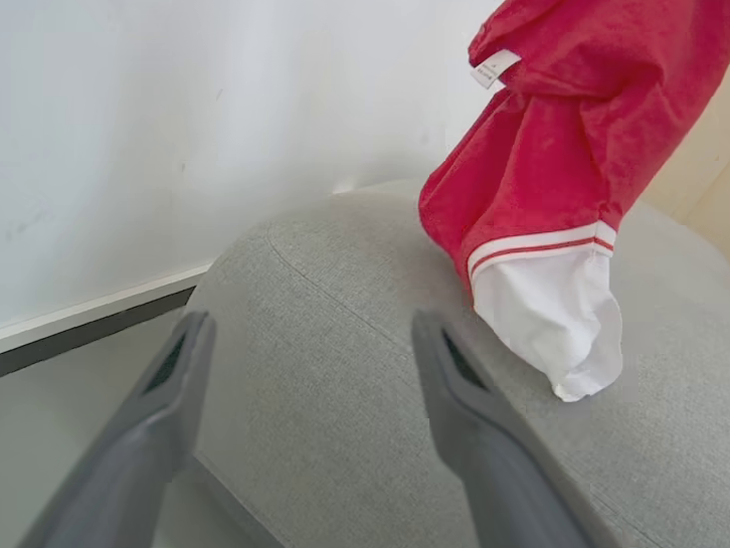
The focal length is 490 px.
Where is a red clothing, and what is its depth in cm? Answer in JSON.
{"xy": [619, 25], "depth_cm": 27.2}
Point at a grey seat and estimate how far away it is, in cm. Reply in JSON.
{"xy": [683, 452], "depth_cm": 33.0}
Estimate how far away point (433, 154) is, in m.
1.30
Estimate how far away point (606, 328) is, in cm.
32.0
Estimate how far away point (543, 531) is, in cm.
6.0
